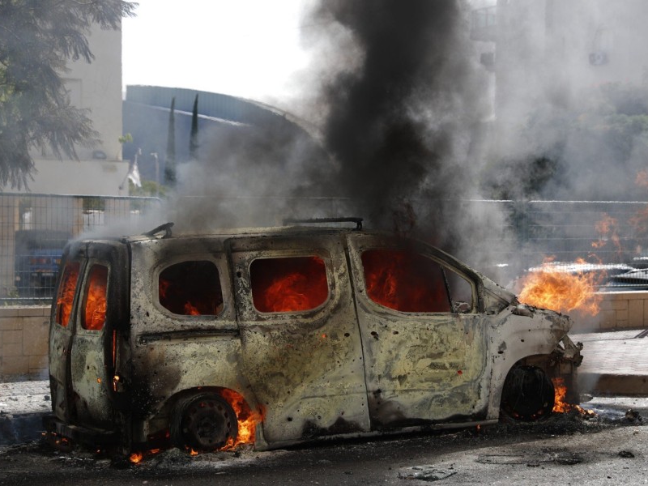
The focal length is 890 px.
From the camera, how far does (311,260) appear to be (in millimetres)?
6578

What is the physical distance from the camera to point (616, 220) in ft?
44.8

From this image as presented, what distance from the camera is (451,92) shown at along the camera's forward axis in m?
10.9

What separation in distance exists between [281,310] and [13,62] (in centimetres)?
655

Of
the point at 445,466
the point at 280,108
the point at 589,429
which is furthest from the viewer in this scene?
the point at 280,108

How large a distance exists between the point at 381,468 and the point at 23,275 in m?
6.25

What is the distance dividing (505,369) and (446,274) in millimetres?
868

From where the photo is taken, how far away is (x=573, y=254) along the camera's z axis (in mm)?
13290

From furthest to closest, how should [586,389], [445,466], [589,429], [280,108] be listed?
[280,108]
[586,389]
[589,429]
[445,466]

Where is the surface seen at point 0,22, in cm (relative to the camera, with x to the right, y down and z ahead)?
(-404, -276, 1106)

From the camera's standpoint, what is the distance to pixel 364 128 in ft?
34.5

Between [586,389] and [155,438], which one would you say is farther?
[586,389]

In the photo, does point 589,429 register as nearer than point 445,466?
No

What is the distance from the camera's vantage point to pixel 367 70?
10.8m

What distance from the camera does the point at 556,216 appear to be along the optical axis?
13374 millimetres

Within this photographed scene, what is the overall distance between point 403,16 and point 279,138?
2.15 metres

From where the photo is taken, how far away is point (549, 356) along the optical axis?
7.19 meters

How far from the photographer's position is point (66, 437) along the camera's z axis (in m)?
6.40

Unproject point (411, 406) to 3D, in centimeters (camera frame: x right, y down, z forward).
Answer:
(64, 121, 657)

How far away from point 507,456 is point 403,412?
810mm

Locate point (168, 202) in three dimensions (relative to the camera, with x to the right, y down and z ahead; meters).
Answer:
(-1.89, -0.49, 10.73)

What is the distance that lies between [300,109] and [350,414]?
5.62 metres

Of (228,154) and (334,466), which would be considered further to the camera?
(228,154)
